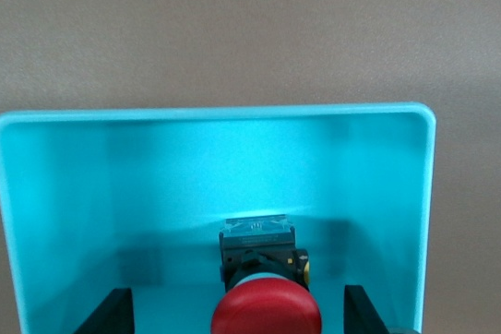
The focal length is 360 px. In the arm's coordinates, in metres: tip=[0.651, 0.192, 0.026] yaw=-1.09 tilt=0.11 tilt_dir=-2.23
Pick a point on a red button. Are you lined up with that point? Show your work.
Red button: at (267, 327)
Spot straight below the gripper: (240, 295)
Gap right in the image ≈ 0.010 m
Gap up in the image ≈ 0.014 m (as if seen from straight overhead; perspective puts the point's pixel below the landing spot)
Image right, in the arm's axes = (cos(yaw), sin(yaw)) = (cos(-1.09), sin(-1.09)) = (0.462, -0.887)
Image up, in the arm's axes = (-sin(yaw), cos(yaw)) = (0.887, 0.462)
Move = gap right · image right + gap up · image up = 0.010 · (0.462, -0.887) + 0.014 · (0.887, 0.462) = (0.017, -0.002) m
New position = tip + move = (0.651, 0.192) + (0.017, -0.002) = (0.668, 0.190) m
Distance to move = √(0.017² + (-0.002)²) = 0.017 m
Lined up (within 0.02 m)? 0.017 < 0.02, so yes
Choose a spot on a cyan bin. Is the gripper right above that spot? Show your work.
Cyan bin: at (95, 184)
Spot straight below the gripper: (240, 295)
Gap right in the image ≈ -0.071 m
Gap up in the image ≈ 0.048 m
Image right, in the arm's axes = (cos(yaw), sin(yaw)) = (cos(-1.09), sin(-1.09)) = (0.462, -0.887)
Image up, in the arm's axes = (-sin(yaw), cos(yaw)) = (0.887, 0.462)
Move = gap right · image right + gap up · image up = -0.071 · (0.462, -0.887) + 0.048 · (0.887, 0.462) = (0.010, 0.085) m
New position = tip + move = (0.651, 0.192) + (0.010, 0.085) = (0.661, 0.277) m
Distance to move = √(0.010² + 0.085²) = 0.086 m
Lined up (within 0.02 m)? 0.086 ≥ 0.02, so no
